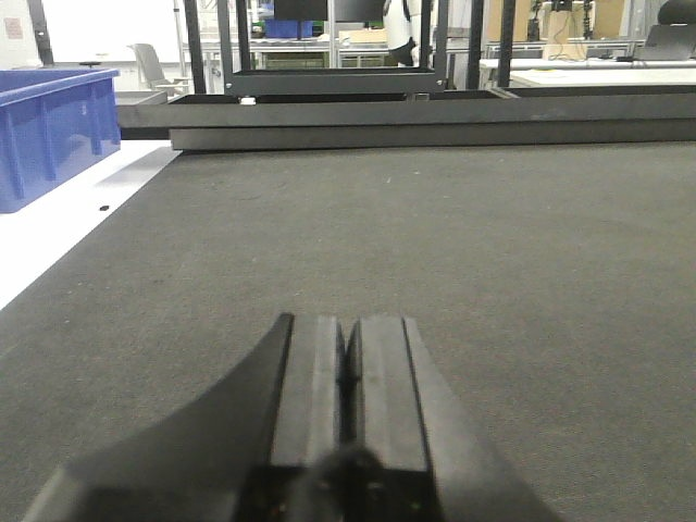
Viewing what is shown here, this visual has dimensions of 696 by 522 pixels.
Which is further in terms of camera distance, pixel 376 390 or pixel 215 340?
pixel 215 340

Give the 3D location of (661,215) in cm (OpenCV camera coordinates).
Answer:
(38.1, -2.5, 63.3)

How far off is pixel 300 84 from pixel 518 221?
1.162 metres

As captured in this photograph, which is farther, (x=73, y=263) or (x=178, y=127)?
(x=178, y=127)

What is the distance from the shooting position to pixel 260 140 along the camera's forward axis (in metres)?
0.964

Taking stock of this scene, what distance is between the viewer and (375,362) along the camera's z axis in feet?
0.314

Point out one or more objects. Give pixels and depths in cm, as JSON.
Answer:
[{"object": "blue bin", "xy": [49, 131], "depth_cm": 83.2}, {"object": "dark mat", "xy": [435, 240], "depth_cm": 57.3}]

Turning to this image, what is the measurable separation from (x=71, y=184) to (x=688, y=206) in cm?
89.0

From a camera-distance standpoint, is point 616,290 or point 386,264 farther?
point 386,264

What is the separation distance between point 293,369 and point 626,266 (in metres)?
0.493

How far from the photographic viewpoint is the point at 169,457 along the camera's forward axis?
0.066m

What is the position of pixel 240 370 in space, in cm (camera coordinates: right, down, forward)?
(-1.7, 2.4, 9.5)

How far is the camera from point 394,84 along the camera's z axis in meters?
1.692

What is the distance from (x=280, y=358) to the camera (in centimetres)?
9.5

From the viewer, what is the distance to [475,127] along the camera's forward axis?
972 mm

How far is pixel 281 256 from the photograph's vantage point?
0.547 metres

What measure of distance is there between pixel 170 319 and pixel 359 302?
15.3 centimetres

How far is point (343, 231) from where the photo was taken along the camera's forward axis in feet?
1.988
